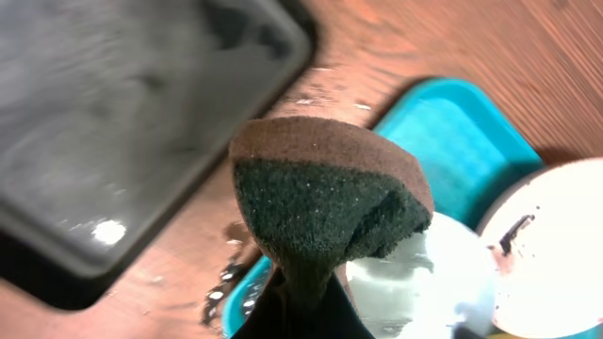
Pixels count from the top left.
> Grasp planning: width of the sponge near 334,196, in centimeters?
Approx. 4.9 centimeters
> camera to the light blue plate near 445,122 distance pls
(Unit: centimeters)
Approx. 26.1 centimeters
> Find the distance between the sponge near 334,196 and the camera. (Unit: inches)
Approx. 3.0 inches
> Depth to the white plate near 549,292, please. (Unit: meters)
Approx. 0.306 meters
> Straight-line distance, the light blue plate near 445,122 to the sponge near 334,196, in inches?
Approx. 8.8 inches
